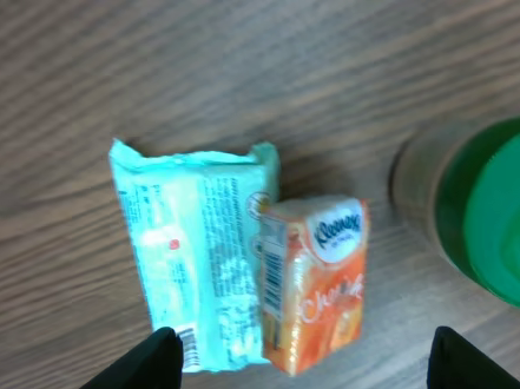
> aim check on the barcode at pixel (272, 259), tolerance 0.04m
(A) No (B) Yes
B
> In which direction and by how much should the end effector translate sideways to align with the packet at pixel (195, 196)?
(A) 0.046m to the right (B) 0.046m to the left
B
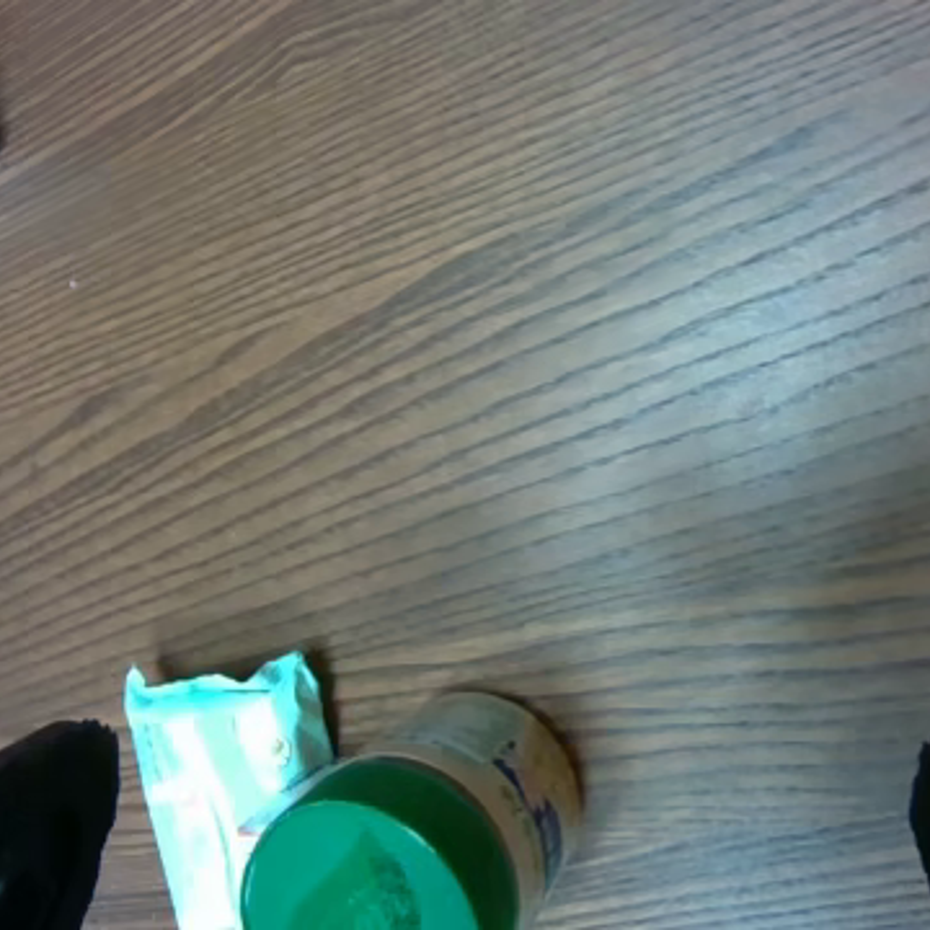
> aim check on the green-lidded jar, tolerance 0.05m
(A) Yes (B) No
B
> In which direction and by how much should the end effector translate sideways to align with the teal packet?
(A) 0.095m to the right (B) 0.095m to the left
B
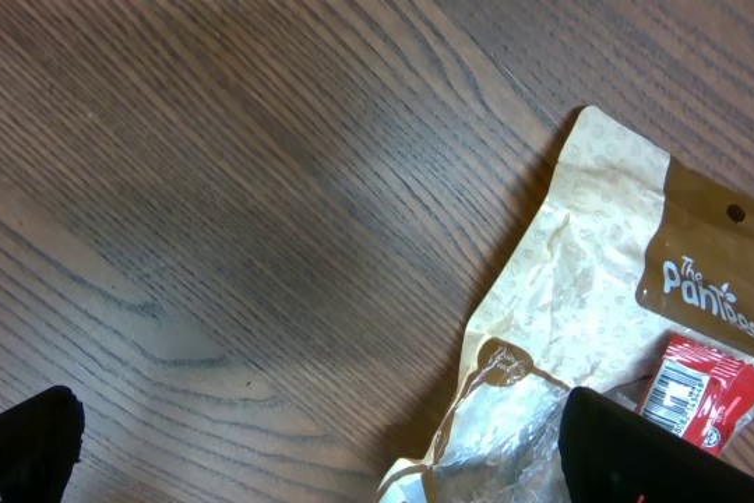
> In which direction and by how much should the end effector translate sideways to align with the snack pouch at pixel (630, 270)?
(A) 0.119m to the right (B) 0.119m to the left
A
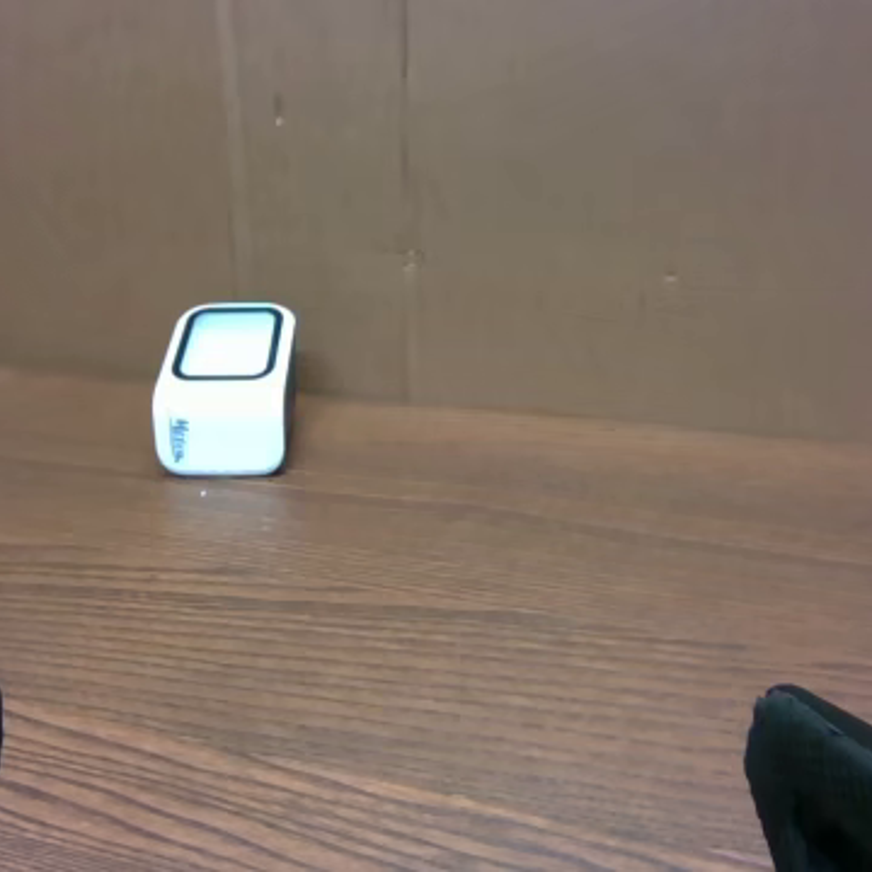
> In which direction and by how much should the end effector translate sideways to align with the small white box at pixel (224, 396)?
(A) 0.105m to the right (B) 0.105m to the left
B
